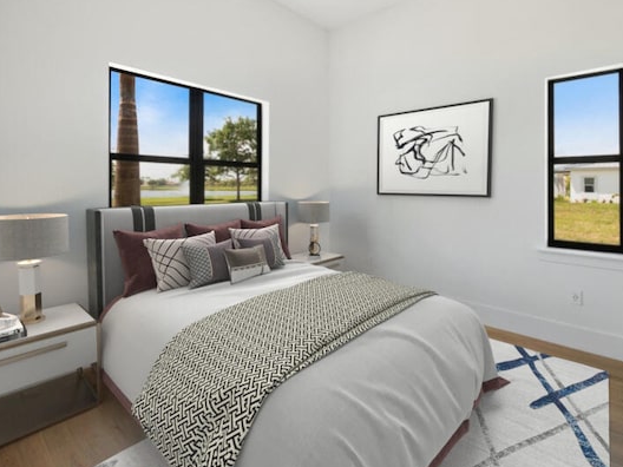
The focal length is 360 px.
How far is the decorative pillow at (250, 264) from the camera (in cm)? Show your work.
Edges: (227, 266), (266, 258)
Actual size ~ 27.8 cm
Apparent size = sqrt((266 - 227)**2 + (266 - 258)**2) = 40 px
Depth = focal length * actual size / apparent size = 360 * 27.8 / 40 = 250.2 cm
